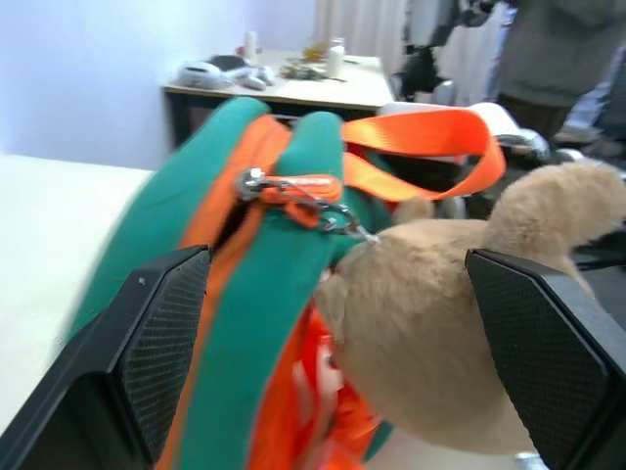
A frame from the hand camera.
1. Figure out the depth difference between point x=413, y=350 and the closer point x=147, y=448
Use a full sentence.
How much farther point x=413, y=350 is than point x=147, y=448 from the camera: 4.2 centimetres.
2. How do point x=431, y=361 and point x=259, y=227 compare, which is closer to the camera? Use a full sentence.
The nearer to the camera, of point x=431, y=361 and point x=259, y=227, is point x=431, y=361.
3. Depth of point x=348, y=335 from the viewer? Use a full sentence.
Point x=348, y=335 is at a depth of 11.7 centimetres.
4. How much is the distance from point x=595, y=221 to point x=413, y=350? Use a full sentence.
The segment joining point x=595, y=221 and point x=413, y=350 has a length of 5.6 centimetres.
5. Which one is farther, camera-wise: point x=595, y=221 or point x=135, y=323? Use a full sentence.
Between point x=595, y=221 and point x=135, y=323, the object deeper in the scene is point x=595, y=221.
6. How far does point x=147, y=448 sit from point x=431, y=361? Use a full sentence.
As the crow flies, point x=431, y=361 to point x=147, y=448 is 7.2 centimetres.
